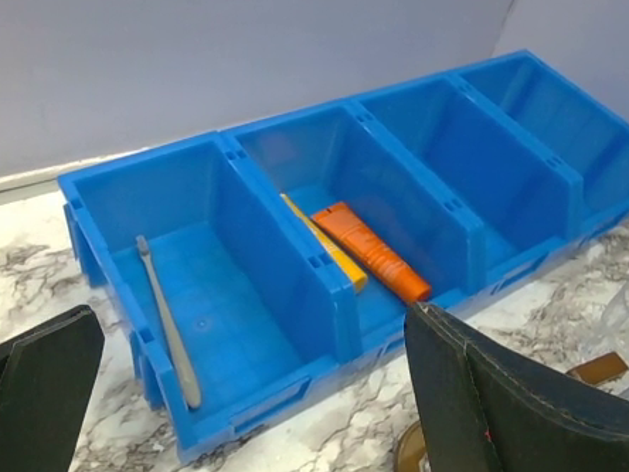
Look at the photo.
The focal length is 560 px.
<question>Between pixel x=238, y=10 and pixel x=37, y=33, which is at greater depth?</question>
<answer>Pixel x=238, y=10 lies farther out.</answer>
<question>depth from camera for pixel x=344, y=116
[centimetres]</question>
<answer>I'd say 58.6 cm.</answer>
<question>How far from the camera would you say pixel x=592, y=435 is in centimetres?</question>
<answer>6.5 cm or so.</answer>
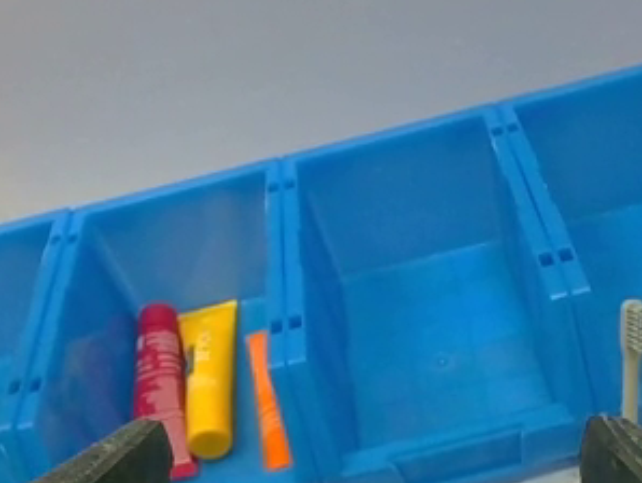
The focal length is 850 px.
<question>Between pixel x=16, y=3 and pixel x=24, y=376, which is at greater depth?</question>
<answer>Pixel x=16, y=3 lies farther out.</answer>
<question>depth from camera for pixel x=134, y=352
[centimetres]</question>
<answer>I'd say 63.0 cm.</answer>
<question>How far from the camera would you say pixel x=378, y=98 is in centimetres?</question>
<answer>72.0 cm or so.</answer>
